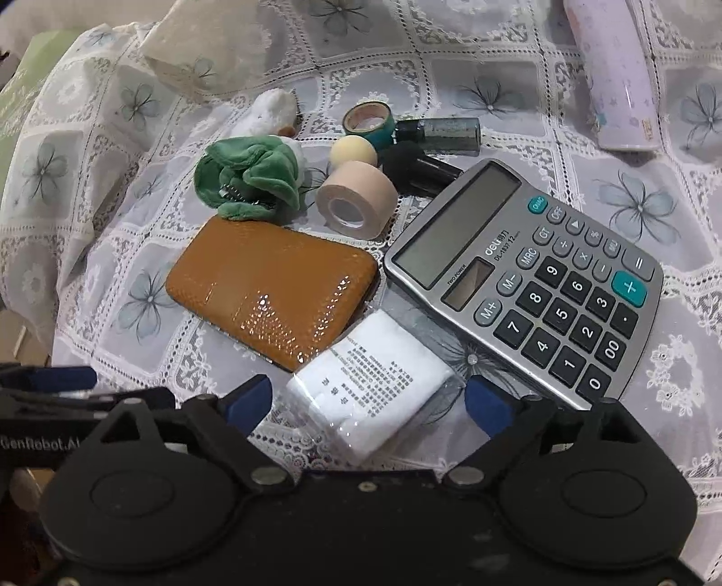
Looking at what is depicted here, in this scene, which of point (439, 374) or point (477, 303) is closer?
point (439, 374)

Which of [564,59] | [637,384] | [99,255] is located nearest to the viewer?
[637,384]

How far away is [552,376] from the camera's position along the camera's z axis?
0.453 ft

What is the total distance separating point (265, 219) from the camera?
228 mm

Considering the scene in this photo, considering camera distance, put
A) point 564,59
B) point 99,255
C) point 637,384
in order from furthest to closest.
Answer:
point 99,255 > point 564,59 > point 637,384

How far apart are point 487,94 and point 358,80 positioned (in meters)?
0.140

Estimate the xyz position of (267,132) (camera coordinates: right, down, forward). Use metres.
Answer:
(-0.099, -0.159, 0.288)

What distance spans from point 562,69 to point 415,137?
165 mm

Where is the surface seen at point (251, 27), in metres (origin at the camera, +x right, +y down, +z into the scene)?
(-0.139, -0.315, 0.282)

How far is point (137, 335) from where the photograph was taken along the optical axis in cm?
21.8

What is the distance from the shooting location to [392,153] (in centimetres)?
22.3

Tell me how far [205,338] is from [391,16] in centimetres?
31.4

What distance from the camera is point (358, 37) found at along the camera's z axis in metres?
0.267

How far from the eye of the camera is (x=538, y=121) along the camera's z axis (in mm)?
256

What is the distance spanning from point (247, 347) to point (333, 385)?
3.10 inches

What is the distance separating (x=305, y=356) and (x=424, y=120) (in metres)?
0.206

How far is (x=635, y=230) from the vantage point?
0.175 metres

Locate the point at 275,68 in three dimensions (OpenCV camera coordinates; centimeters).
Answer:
(-11.5, -27.9, 33.2)

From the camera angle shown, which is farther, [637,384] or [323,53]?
[323,53]

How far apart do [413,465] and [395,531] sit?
101 millimetres

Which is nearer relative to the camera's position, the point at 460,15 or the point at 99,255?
the point at 460,15

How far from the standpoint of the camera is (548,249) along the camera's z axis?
0.171m

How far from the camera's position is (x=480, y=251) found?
0.586 feet
